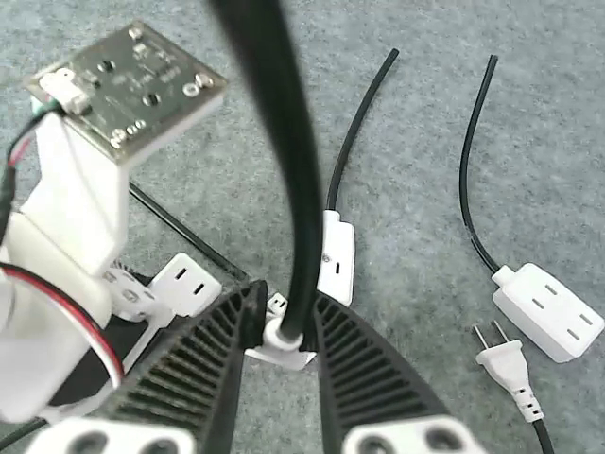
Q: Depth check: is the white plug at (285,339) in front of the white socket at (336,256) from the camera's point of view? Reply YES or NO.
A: YES.
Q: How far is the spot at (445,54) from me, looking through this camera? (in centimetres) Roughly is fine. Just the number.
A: 31
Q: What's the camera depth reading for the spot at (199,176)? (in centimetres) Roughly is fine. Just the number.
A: 26
